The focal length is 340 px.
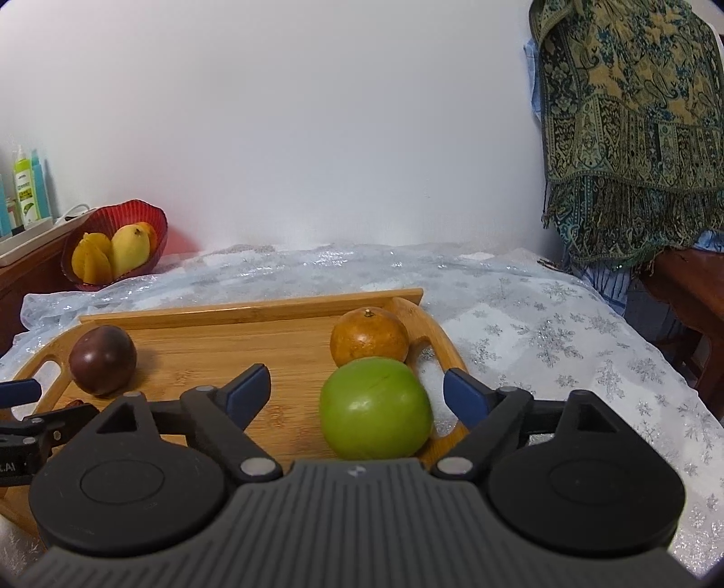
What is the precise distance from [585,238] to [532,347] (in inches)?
11.27

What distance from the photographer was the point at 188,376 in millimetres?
238

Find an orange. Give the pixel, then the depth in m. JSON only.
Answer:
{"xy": [369, 339], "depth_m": 0.214}

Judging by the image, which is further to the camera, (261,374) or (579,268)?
(579,268)

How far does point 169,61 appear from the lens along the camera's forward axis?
46.5 centimetres

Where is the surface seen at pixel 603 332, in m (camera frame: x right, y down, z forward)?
(0.259, 0.046, 0.285)

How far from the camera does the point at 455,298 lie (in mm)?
357

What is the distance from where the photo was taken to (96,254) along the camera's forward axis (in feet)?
1.31

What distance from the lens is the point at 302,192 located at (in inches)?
23.20

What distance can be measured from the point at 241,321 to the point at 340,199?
0.36m

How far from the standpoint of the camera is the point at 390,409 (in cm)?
14.6

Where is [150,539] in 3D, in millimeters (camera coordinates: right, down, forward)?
(-31, 37, 32)

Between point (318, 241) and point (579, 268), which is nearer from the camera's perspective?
point (579, 268)

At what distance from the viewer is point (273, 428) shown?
19.5cm

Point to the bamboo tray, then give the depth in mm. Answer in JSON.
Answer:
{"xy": [254, 312], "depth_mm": 304}

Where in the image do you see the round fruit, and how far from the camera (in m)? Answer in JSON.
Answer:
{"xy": [376, 407], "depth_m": 0.146}

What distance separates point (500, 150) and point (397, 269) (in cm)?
32.8

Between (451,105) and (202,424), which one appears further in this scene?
(451,105)

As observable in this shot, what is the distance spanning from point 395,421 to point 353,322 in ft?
0.30

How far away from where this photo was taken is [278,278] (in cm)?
43.1
